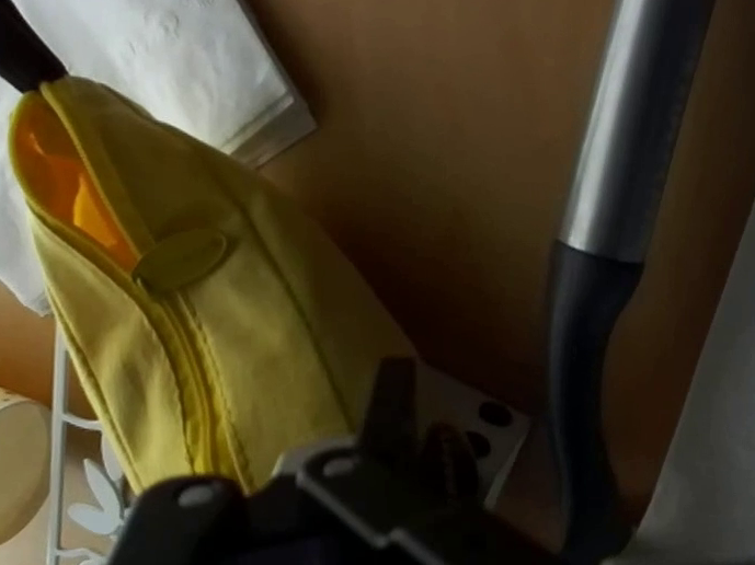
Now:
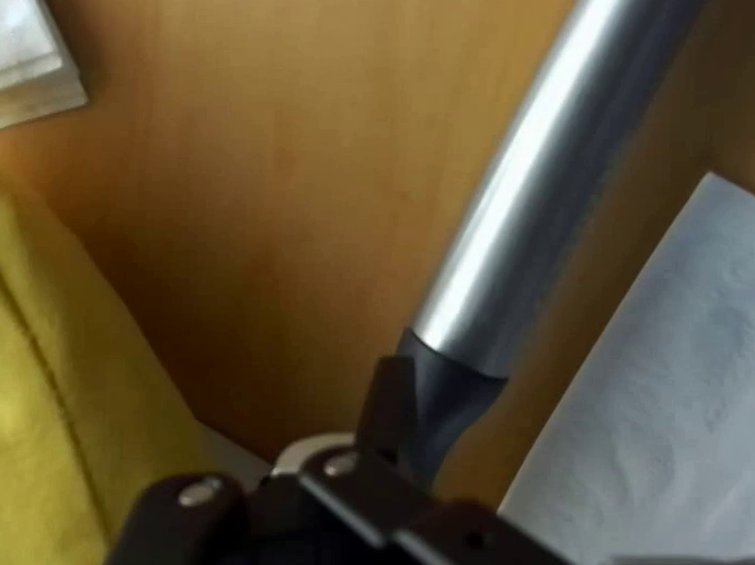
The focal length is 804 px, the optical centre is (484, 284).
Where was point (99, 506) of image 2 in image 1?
[339, 397]
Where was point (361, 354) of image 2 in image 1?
[542, 285]
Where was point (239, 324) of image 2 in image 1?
[446, 277]
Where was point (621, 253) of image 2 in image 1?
[748, 148]
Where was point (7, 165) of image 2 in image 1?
[275, 186]
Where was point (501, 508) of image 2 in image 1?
[689, 409]
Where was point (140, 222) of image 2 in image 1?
[364, 209]
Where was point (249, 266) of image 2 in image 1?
[445, 227]
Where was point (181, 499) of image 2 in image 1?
on the gripper
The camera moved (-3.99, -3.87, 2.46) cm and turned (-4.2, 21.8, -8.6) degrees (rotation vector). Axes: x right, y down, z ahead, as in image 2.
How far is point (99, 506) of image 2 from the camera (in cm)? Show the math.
In image 1: (339, 397)
Lens distortion: small
Corrected for the turn = (339, 397) rotated by (4.2, -21.8, 8.6) degrees = (-30, 298)
Shift in y = 298 - 506 = -208 px
Pixels from centre = 298 - 284 = 14 px
Depth = (focal length * move down - pixels from centre * move ahead) / shift = (804 * (-3.87) - 14 * 2.46) / (-208) = (-3111.48 - 34.44) / (-208) = -3145.92 / (-208) = 15.1 cm
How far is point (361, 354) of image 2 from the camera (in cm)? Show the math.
In image 1: (542, 285)
Lens distortion: small
Corrected for the turn = (542, 285) rotated by (4.2, -21.8, 8.6) degrees = (232, 209)
Shift in y = 209 - 354 = -145 px
Pixels from centre = 209 - 284 = -75 px
Depth = (focal length * move down - pixels from centre * move ahead) / shift = (804 * (-3.87) - (-75) * 2.46) / (-145) = (-3111.48 - (-184.5)) / (-145) = -2926.98 / (-145) = 20.2 cm
